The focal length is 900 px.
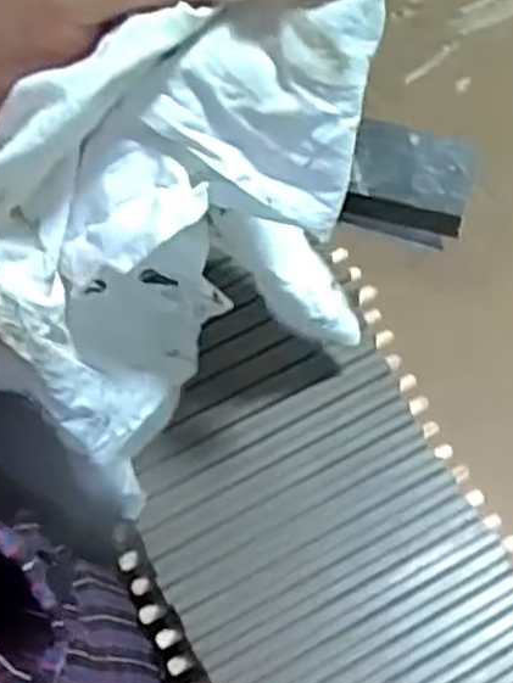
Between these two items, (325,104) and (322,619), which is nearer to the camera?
(325,104)

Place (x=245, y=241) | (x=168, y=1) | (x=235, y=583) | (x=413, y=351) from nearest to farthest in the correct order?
(x=168, y=1)
(x=245, y=241)
(x=235, y=583)
(x=413, y=351)

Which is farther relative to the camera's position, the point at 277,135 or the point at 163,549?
the point at 163,549

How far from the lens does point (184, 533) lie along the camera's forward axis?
458 mm

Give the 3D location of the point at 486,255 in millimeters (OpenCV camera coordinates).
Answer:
(168, -63, 659)

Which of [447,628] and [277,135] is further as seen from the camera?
[447,628]

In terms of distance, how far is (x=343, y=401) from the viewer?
48.3 cm

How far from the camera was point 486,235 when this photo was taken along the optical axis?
66.7cm

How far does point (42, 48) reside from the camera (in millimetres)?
312

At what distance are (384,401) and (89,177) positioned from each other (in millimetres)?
215

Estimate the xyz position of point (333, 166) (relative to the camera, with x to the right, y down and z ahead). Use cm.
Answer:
(2.7, -6.0, 31.8)

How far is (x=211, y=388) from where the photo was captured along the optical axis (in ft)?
1.620

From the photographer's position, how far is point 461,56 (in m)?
0.767

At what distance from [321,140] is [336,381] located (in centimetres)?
19.8

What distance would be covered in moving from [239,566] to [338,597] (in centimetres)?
5.2

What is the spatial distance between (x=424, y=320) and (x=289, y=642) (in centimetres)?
29.0

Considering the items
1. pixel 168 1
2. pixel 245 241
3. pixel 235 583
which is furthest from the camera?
pixel 235 583

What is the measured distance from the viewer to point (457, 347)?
63.7 cm

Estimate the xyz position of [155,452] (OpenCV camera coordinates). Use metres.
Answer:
(-0.054, 0.060, 0.483)

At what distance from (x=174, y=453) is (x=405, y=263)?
0.256 metres

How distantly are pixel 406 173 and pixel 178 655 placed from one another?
407 millimetres

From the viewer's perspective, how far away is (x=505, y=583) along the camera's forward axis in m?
0.427

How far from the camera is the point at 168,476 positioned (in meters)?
0.476
